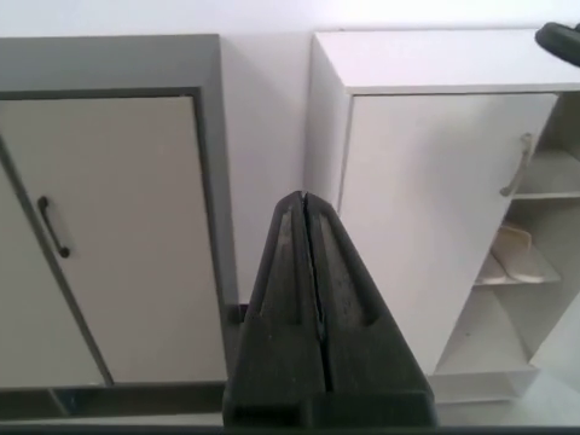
[request] The spot at pixel <357, 202> is how far from the spot at pixel <208, 390>?
[1] 59.1 centimeters [2] 274.6 centimeters [3] 27.4 centimeters [4] 127.4 centimeters
[reply] [1]
[request] Give me the range from the camera to the spot at pixel <208, 390>.
[1] 39.7 centimeters [2] 18.2 centimeters [3] 86.7 centimeters [4] 8.3 centimeters
[reply] [3]
[request] The spot at pixel <286, 139> vs the spot at pixel <557, 85>: is the first one nearer the camera?
[1] Yes [2] No
[reply] [2]
[request] quick q: the spot at pixel <366, 220> farther from cam than the spot at pixel <435, 35>?
[1] No [2] Yes
[reply] [1]
[request] I'm checking: the spot at pixel <88, 271> further than 100 centimeters from the camera?
[1] No [2] Yes
[reply] [1]
[request] dist the spot at pixel <435, 35> to the spot at pixel <366, 220>?
[1] 34.4 centimeters [2] 20.4 centimeters [3] 58.0 centimeters
[reply] [1]
